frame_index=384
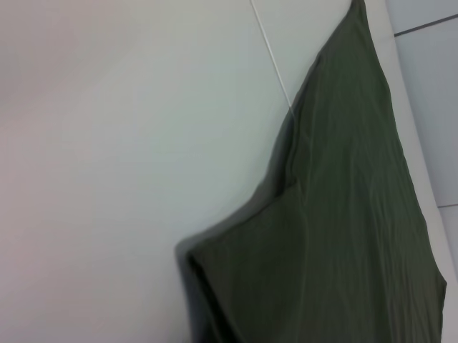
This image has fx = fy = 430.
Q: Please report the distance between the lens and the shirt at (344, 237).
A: 14.7 in.
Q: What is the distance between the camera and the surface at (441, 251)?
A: 33.6 in.
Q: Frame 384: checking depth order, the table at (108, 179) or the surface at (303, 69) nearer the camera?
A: The table at (108, 179).
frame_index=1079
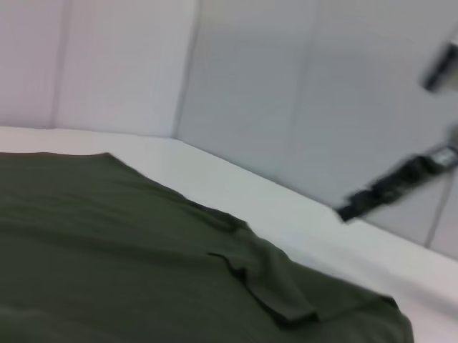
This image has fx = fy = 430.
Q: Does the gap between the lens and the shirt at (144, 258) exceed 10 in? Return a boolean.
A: True
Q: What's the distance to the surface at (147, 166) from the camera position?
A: 36.3 in.
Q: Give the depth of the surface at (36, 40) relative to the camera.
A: 36.7 in.
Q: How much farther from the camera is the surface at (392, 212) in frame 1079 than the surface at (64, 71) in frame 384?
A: 29.7 in.
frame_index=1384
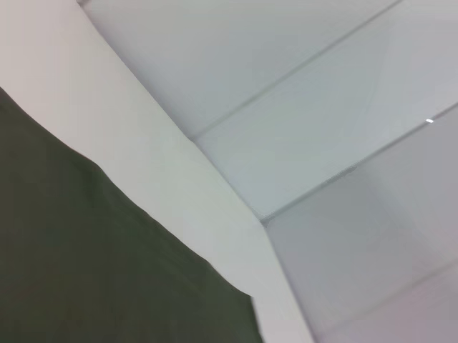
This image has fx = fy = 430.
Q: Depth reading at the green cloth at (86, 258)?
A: 14.9 in.
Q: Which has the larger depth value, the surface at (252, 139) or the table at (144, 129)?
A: The surface at (252, 139).
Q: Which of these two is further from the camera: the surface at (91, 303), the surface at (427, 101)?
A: The surface at (427, 101).
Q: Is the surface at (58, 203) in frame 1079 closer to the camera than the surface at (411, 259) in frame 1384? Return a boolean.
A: True
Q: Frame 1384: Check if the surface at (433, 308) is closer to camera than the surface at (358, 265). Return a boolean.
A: True
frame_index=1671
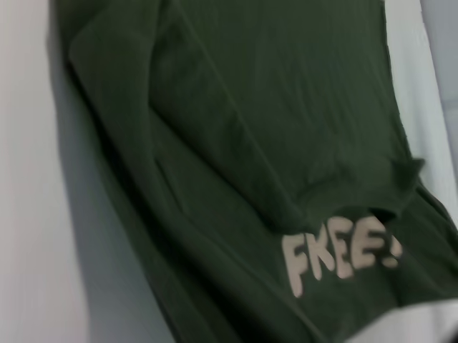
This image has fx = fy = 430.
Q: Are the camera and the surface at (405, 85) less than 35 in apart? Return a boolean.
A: True
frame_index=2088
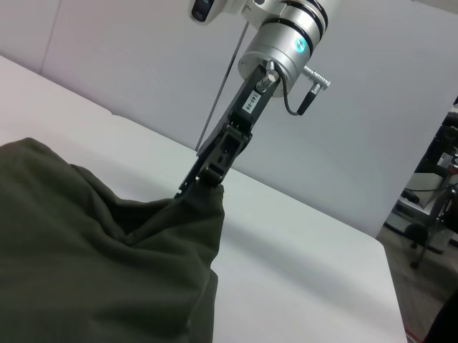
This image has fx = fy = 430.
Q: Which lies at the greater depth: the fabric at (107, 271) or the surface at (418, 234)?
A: The surface at (418, 234).
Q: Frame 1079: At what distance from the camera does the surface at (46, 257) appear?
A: 17.7 in.
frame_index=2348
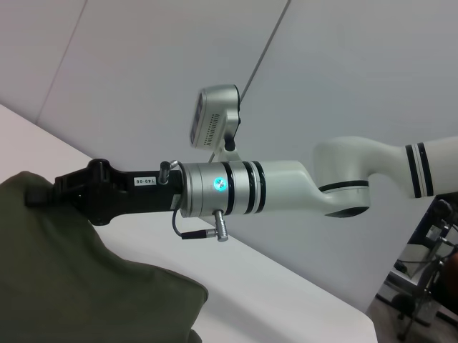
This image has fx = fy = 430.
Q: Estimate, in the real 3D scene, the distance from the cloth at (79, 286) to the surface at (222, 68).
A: 20.7 in.
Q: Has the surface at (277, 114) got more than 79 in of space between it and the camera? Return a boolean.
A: False
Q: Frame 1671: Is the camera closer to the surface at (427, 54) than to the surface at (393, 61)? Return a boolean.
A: False
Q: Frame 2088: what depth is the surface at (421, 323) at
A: 91.5 in.
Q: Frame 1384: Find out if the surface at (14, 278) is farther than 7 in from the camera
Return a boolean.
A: True
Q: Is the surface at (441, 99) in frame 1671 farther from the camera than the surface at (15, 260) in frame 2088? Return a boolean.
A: True
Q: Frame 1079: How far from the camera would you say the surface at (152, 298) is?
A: 16.9 in.
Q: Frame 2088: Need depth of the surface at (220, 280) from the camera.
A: 18.5 in.
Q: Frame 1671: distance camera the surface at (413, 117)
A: 27.6 in.
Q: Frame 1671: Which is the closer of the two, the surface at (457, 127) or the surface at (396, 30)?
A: The surface at (396, 30).
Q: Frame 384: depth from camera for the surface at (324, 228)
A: 13.3 in.
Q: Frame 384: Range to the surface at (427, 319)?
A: 24.2 in.
